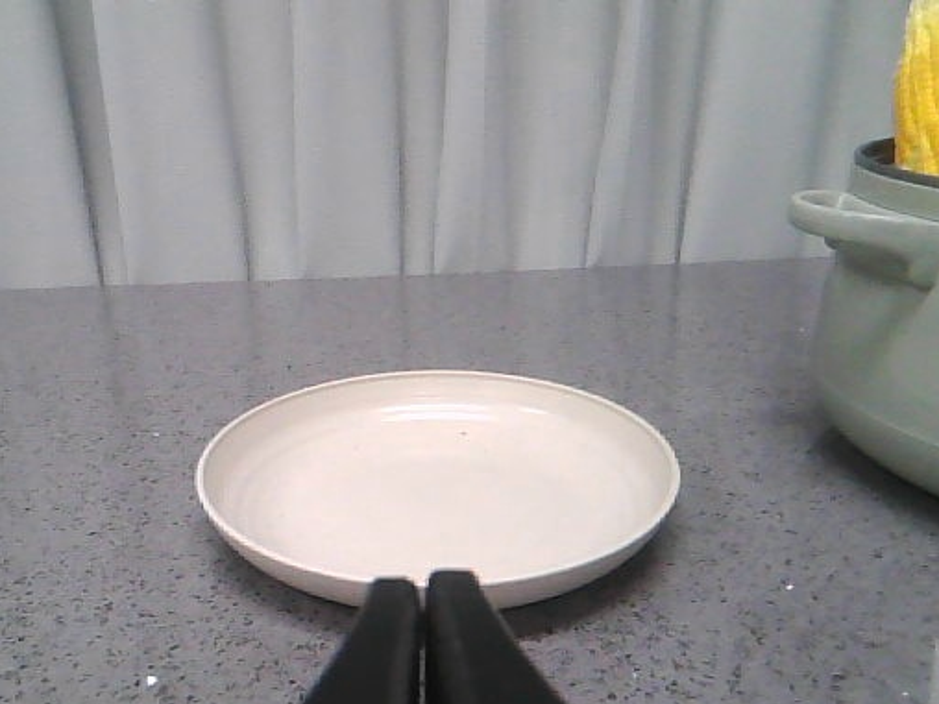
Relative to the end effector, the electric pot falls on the right.
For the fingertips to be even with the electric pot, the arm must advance 24.0 centimeters.
